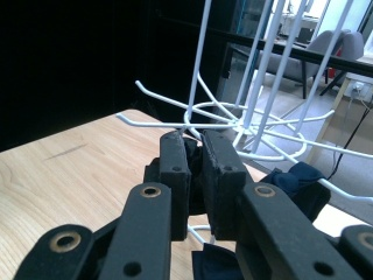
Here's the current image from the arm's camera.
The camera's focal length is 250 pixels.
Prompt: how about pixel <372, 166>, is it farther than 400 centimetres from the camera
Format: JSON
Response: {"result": false}

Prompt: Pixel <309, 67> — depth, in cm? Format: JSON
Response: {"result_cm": 297.0}

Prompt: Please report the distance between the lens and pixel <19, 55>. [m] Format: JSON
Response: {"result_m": 0.939}

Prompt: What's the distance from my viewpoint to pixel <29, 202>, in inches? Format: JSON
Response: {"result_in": 14.2}

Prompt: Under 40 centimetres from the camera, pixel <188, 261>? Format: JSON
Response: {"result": true}

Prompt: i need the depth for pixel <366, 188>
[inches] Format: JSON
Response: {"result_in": 66.5}

